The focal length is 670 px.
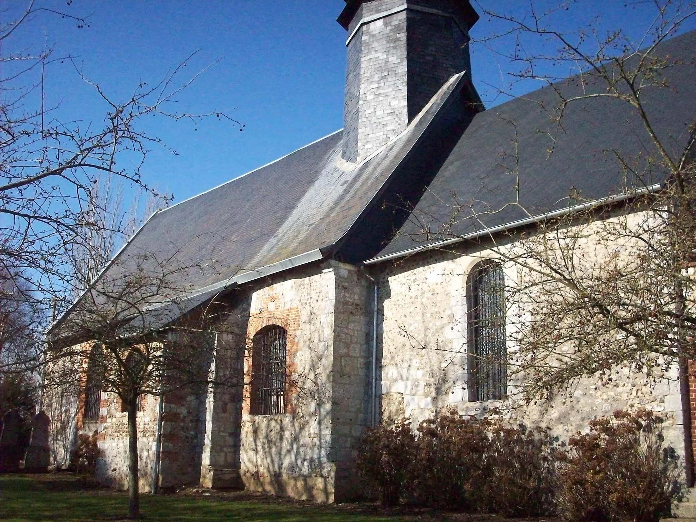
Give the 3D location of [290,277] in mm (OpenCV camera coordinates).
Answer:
(-959, 279, 11125)

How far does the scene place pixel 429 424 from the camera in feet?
29.4

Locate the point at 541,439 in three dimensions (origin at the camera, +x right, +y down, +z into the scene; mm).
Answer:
(2266, 2090, 7879)

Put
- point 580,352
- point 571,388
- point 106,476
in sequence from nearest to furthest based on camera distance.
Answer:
point 580,352 < point 571,388 < point 106,476

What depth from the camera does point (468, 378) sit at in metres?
8.95

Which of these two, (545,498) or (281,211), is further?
(281,211)

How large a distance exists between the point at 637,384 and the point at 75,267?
227 inches

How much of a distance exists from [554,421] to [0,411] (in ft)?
47.8

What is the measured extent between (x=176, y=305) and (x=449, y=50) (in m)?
7.33

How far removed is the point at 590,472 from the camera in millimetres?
6953

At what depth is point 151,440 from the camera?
11680 millimetres

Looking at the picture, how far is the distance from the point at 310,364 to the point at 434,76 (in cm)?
638

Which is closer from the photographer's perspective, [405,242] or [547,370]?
[547,370]

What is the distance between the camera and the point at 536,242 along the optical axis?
6645mm

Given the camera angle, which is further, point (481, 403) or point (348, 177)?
point (348, 177)

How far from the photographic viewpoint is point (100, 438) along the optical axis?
1329 cm

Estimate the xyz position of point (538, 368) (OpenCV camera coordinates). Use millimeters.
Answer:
(1526, 864, 5383)

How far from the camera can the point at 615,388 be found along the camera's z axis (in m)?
7.32

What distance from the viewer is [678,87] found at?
30.3 ft

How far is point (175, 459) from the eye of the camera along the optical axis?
11484 millimetres

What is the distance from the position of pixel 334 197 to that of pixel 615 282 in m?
8.08

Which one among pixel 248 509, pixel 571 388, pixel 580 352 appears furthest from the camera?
pixel 248 509

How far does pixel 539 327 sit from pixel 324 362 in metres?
5.32
